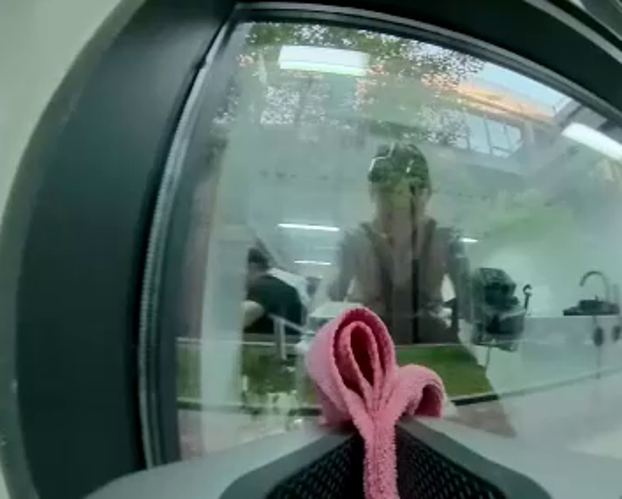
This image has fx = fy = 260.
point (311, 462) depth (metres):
0.06
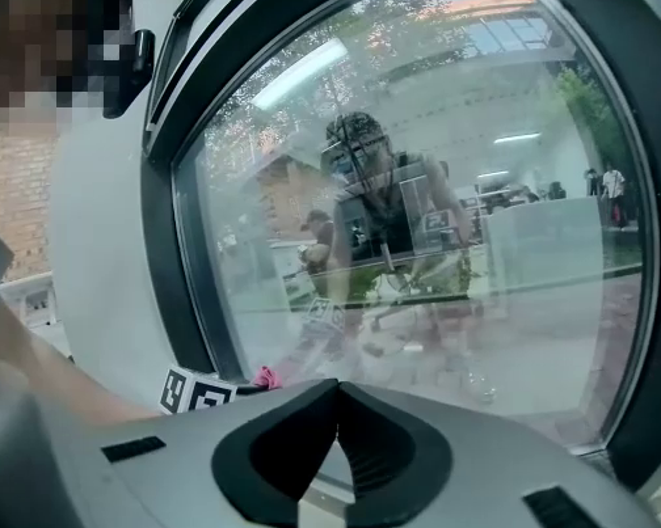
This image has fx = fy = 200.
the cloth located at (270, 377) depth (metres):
0.34
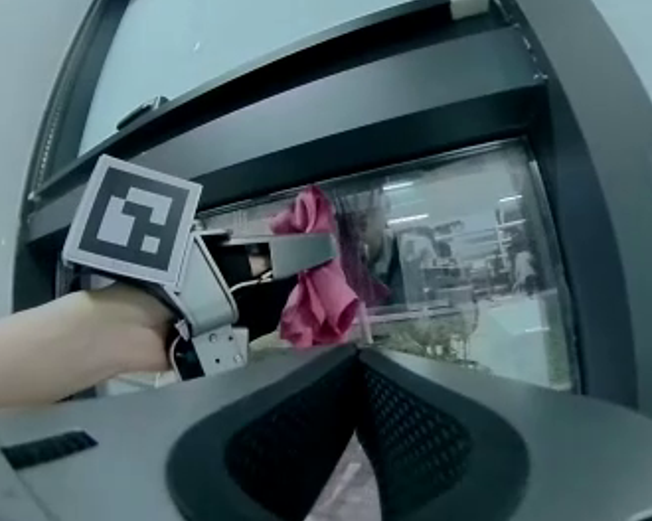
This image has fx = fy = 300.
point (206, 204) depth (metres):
0.36
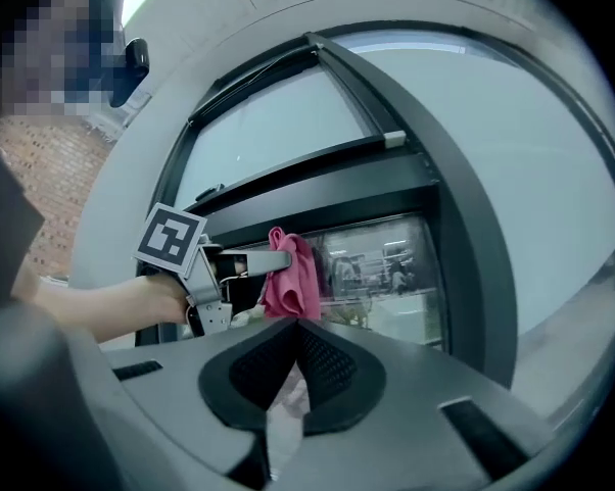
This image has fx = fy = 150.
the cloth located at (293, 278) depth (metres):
0.22
